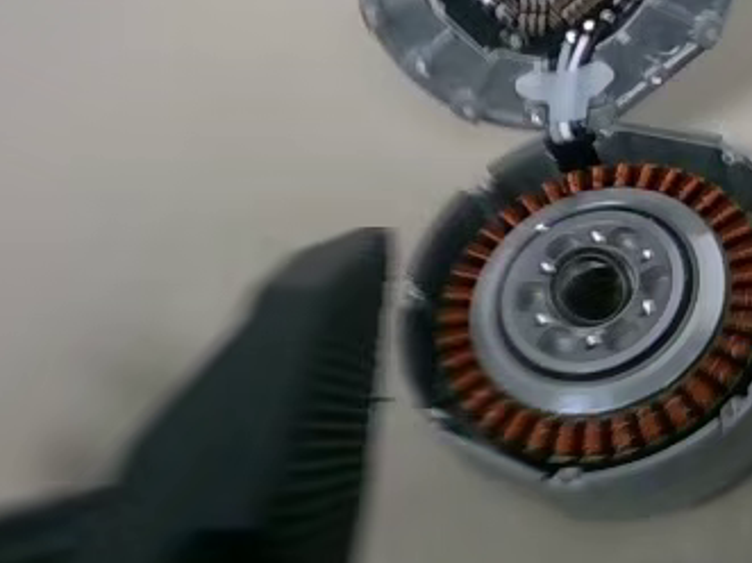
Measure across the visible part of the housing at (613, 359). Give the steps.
Physical span ≈ 8.0 cm
Edges: (583, 170), (638, 513)
Span in pixels = √((638 − 583)² + (513 − 170)²) = 347 px
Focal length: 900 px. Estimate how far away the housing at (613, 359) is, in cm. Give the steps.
Distance from the camera = focal length × physical span / span in pixels = 900 × 8.0 / 347 = 20.7 cm
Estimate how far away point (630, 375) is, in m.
0.177
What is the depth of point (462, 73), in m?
0.219
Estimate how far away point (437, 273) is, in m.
0.214
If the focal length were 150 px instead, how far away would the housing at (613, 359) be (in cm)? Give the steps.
Distance from the camera = focal length × physical span / span in pixels = 150 × 8.0 / 347 = 3.5 cm
